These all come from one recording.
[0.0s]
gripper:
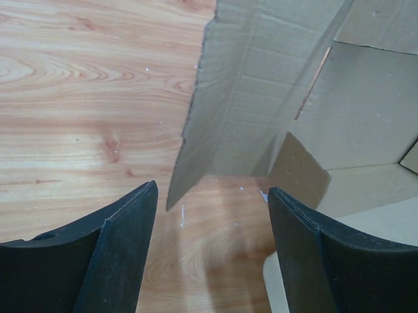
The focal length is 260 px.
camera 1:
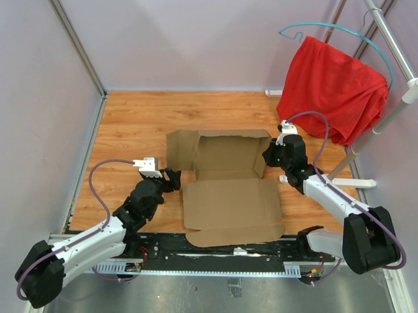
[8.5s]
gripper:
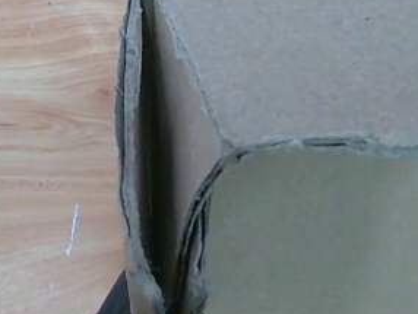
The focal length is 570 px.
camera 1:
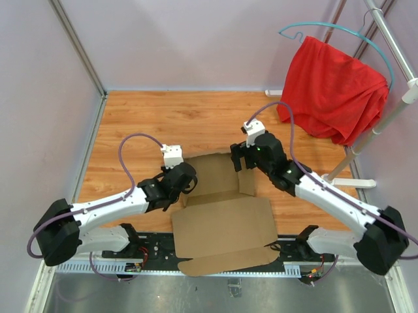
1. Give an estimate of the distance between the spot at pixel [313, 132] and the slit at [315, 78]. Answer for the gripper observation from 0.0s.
5.9 centimetres
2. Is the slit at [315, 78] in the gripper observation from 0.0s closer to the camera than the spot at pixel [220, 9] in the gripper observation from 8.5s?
no
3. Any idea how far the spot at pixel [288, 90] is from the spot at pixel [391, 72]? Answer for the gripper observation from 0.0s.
11.1 centimetres
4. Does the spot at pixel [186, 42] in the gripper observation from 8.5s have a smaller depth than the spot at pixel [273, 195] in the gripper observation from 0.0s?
yes
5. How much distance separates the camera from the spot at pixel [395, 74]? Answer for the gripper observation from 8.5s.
8.8 centimetres
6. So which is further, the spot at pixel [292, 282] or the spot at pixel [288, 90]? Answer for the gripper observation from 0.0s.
the spot at pixel [288, 90]
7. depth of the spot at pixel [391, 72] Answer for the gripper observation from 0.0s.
22.7 centimetres
